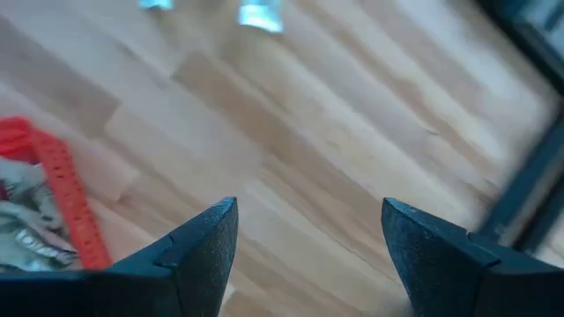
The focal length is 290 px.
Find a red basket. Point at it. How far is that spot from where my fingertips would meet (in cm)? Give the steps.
Where the fingertips would meet: pixel (313, 209), depth ≈ 10.9 cm
Red basket: pixel (41, 148), depth ≈ 20.2 cm
Ahead = object depth - fingertip depth = 20.2 - 10.9 = 9.3 cm
Right of the fingertips ≈ -18.4 cm
Down from the fingertips ≈ -2.7 cm
Distance = sqrt(ahead^2 + right^2 + down^2) = sqrt(9.3^2 + (-18.4)^2 + (-2.7)^2) = 20.8 cm
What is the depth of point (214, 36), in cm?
27.1
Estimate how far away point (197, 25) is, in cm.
26.8
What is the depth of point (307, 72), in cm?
29.3
